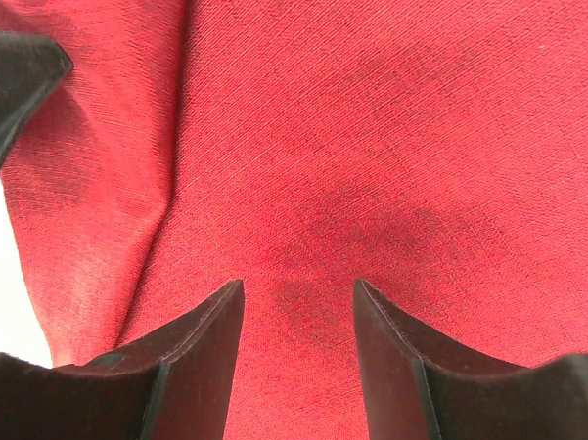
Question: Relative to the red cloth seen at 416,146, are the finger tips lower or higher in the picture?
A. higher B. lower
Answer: B

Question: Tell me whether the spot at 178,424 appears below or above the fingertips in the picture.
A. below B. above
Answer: A

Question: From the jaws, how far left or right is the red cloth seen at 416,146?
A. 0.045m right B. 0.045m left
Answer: A

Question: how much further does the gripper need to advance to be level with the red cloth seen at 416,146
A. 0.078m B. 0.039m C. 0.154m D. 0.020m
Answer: B

